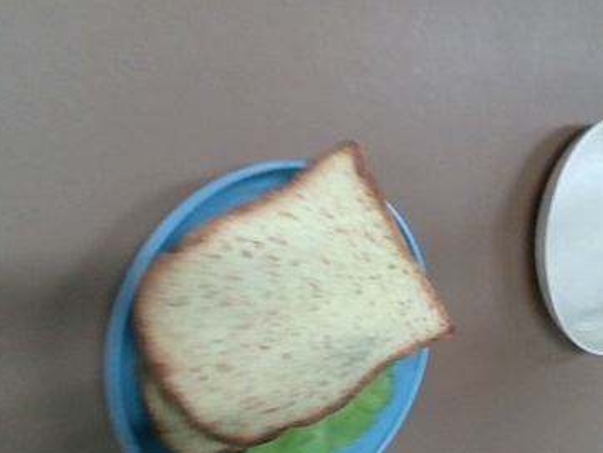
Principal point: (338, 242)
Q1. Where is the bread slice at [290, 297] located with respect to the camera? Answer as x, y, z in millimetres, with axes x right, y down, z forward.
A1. (-24, 28, 326)

